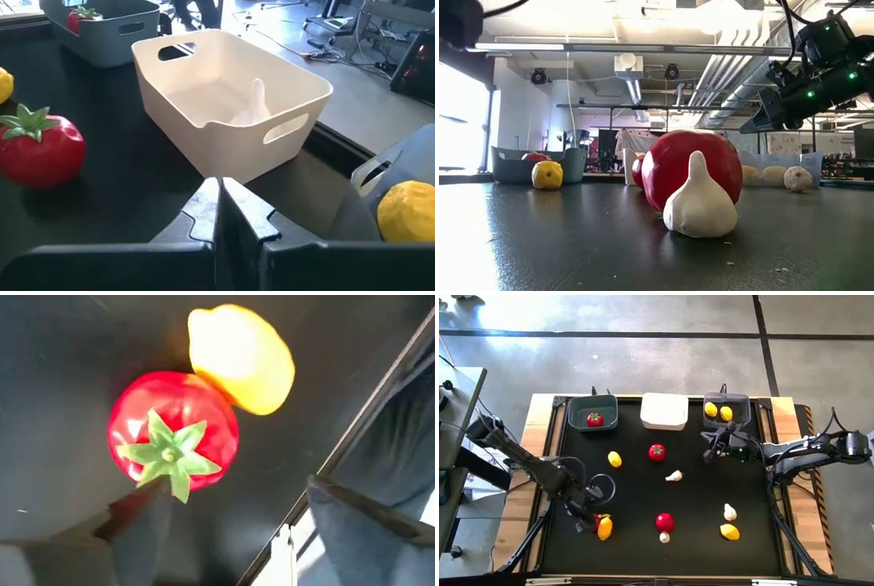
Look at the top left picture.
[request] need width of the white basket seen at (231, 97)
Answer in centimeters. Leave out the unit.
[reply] 20.1
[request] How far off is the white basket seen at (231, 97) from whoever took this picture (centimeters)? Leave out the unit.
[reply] 37.8
